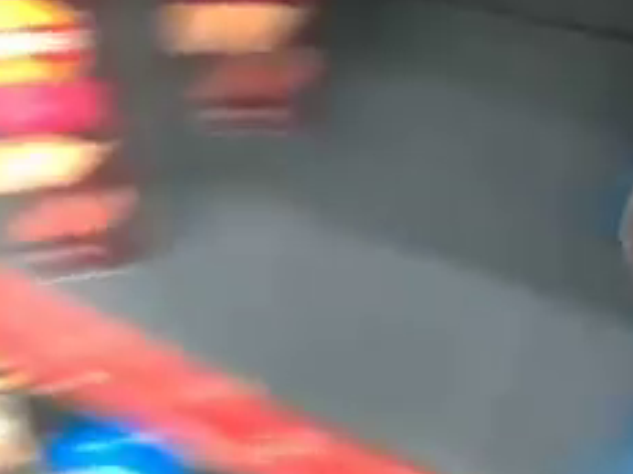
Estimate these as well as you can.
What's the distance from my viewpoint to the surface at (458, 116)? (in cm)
61.2 cm.

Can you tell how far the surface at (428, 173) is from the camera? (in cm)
59.3 cm.

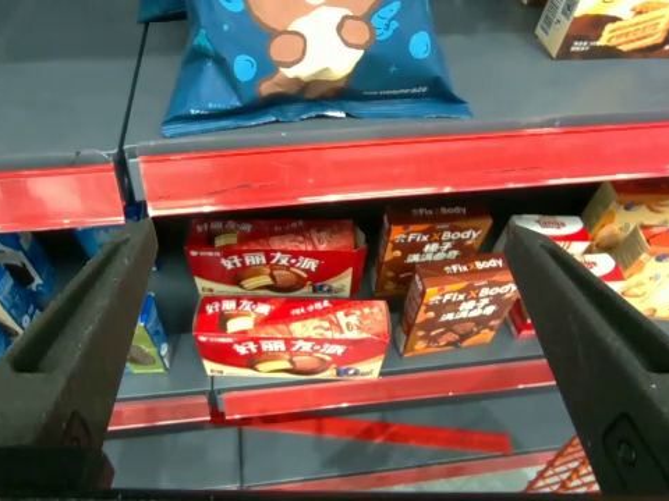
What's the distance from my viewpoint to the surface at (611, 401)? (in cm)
8.9 cm.

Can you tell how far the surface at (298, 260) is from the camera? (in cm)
69.3 cm.

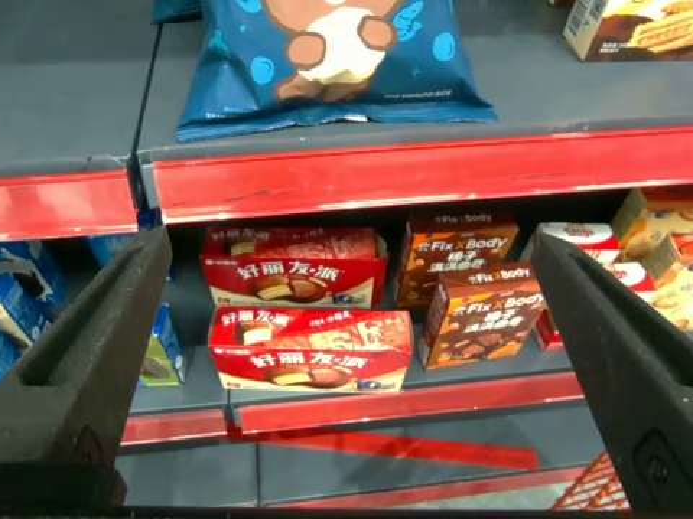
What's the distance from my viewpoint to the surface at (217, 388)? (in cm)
70.5 cm.

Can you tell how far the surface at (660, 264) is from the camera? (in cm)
72.1 cm.

